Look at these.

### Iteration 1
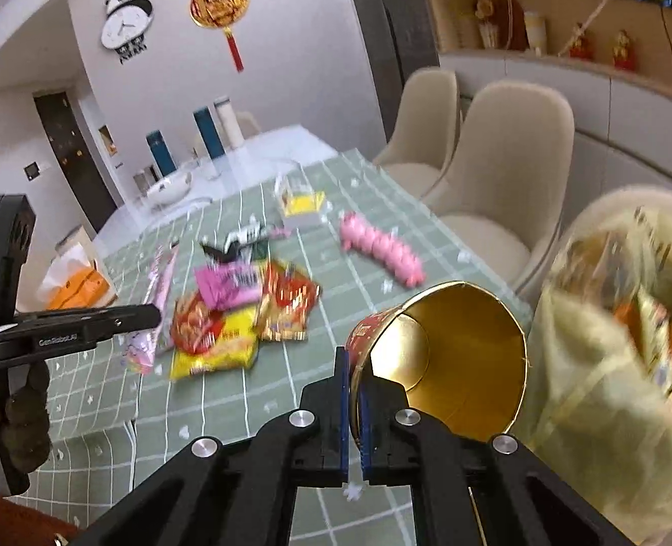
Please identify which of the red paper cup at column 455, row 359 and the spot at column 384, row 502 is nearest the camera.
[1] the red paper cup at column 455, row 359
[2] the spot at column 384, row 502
1
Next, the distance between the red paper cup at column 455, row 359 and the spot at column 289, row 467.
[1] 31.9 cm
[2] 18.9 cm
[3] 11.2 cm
3
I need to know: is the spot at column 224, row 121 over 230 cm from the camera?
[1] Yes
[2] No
2
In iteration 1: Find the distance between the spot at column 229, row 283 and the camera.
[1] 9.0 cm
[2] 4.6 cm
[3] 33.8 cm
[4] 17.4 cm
3
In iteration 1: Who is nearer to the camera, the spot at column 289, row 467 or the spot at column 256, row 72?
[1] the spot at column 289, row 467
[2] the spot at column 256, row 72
1

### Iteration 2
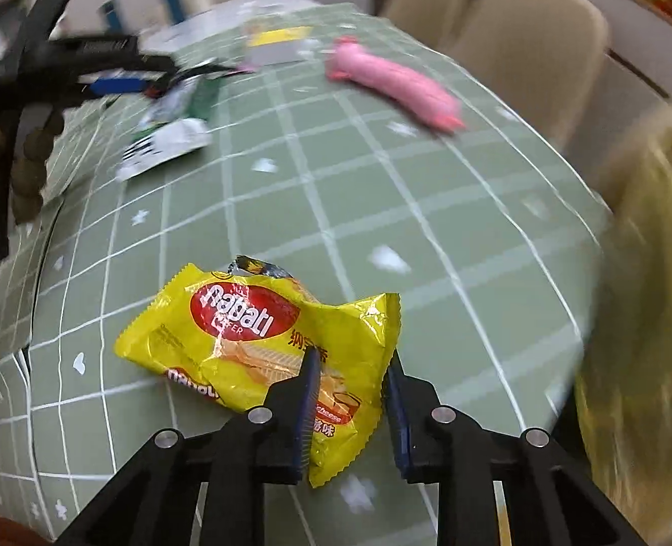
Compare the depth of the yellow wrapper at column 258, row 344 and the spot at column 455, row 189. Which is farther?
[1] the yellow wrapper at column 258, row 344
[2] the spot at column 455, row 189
2
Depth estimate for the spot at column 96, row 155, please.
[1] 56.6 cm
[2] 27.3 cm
2
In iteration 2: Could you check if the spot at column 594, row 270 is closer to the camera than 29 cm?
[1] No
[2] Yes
2
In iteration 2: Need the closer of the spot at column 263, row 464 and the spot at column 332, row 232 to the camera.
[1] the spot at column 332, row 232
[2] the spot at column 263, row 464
2
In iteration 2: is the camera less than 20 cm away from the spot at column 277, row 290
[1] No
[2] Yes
2
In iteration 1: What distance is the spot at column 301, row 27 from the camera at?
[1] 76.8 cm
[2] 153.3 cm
2
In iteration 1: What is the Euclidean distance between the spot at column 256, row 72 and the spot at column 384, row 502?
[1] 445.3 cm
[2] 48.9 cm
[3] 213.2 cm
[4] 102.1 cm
3
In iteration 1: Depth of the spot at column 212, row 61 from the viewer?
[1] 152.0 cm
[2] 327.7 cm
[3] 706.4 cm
1
